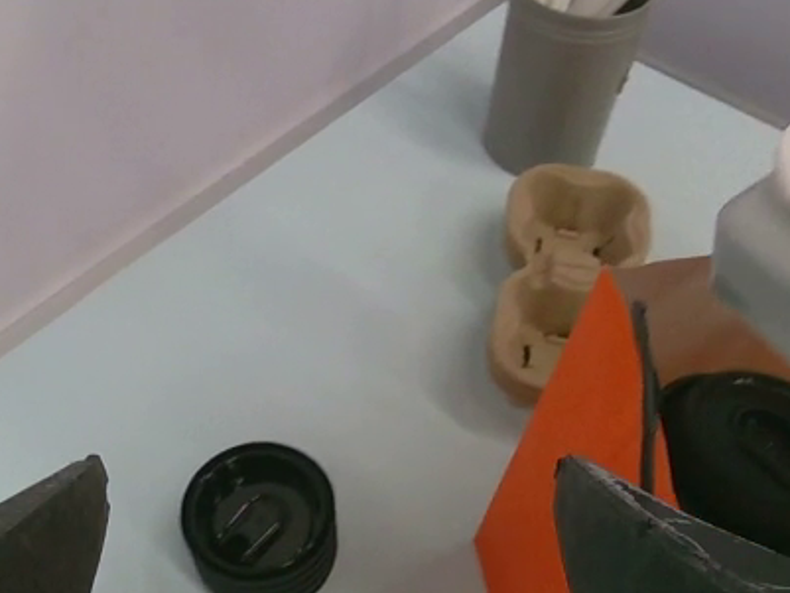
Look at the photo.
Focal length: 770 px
Input: Is the black lid at (257, 511) left or right of the gripper, and by how much (mm)? Positive means right.
Output: -45
Input: If the hand keeps moving straight where it points, how far until the fingertips are level with the black lid at (257, 511) (mm)?
Output: 157
